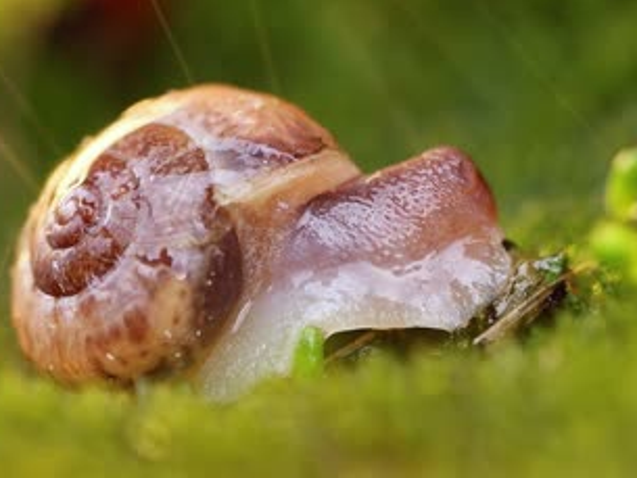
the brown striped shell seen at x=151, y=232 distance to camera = 14.0 centimeters
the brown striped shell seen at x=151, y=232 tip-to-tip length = 2.4 centimeters
